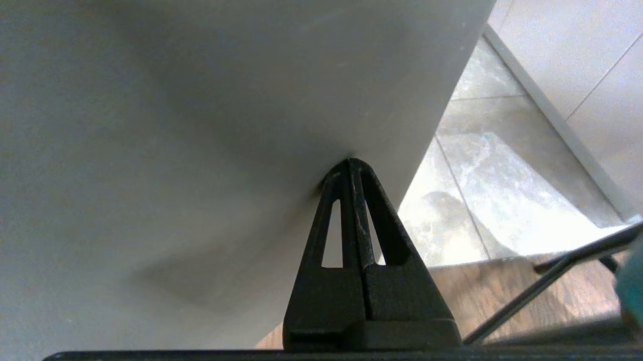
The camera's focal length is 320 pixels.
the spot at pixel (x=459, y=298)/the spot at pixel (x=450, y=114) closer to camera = spot at pixel (x=459, y=298)
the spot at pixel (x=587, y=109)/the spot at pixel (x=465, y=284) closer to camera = spot at pixel (x=465, y=284)
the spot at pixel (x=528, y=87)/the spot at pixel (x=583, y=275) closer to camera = spot at pixel (x=583, y=275)
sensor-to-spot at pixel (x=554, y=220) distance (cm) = 91.5
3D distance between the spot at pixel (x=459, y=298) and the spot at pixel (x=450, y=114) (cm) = 65.5
